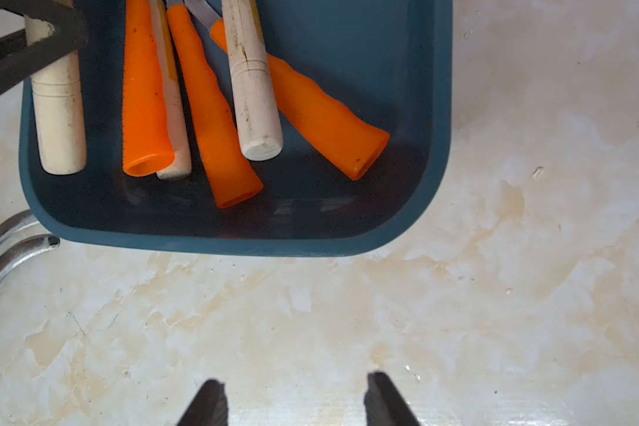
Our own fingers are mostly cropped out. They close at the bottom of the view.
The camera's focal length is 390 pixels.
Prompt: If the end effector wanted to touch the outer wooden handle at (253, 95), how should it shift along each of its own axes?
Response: 27 mm to the left / 27 mm up / 159 mm forward

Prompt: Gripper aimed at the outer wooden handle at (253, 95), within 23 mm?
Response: no

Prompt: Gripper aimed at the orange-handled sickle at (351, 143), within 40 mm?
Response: yes

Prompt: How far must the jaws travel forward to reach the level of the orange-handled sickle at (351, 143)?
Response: 151 mm

